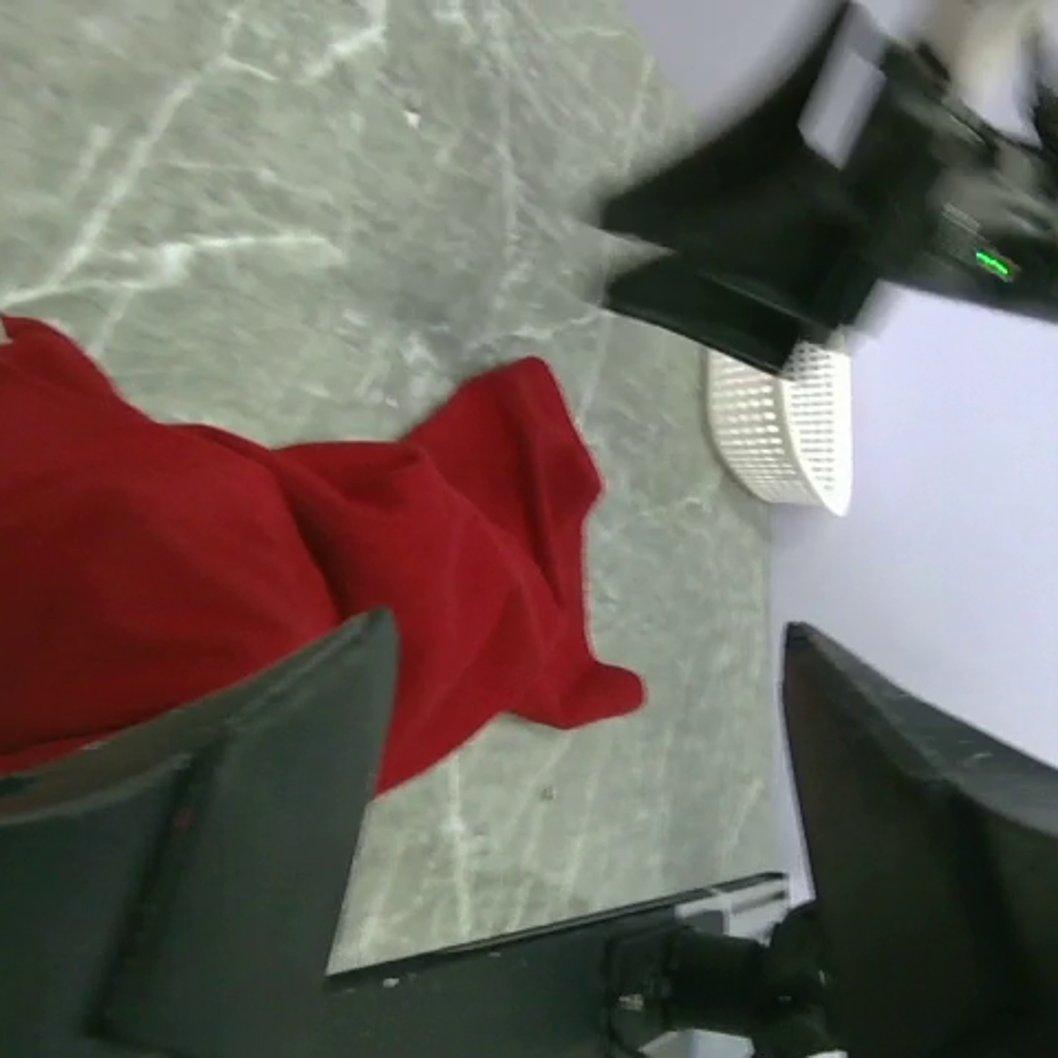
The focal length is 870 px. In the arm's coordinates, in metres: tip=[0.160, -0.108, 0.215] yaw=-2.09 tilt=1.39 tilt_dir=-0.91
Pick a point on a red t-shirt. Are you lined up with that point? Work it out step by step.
Red t-shirt: at (139, 571)
Going straight down, the gripper lands at: (28, 668)
Gap right in the image ≈ 0.015 m
Gap up in the image ≈ 0.027 m
Image right, in the arm's axes = (cos(yaw), sin(yaw)) = (cos(-2.09), sin(-2.09)) = (-0.496, -0.868)
Image up, in the arm's axes = (-sin(yaw), cos(yaw)) = (0.868, -0.496)
Move = gap right × image right + gap up × image up = 0.015 × (-0.496, -0.868) + 0.027 × (0.868, -0.496) = (0.016, -0.026) m
Goal = tip + move = (0.160, -0.108) + (0.016, -0.026) = (0.176, -0.134) m
Length of the move = √(0.016² + (-0.026)²) = 0.031 m
Lined up (within 0.02 m)? 0.031 ≥ 0.02, so no
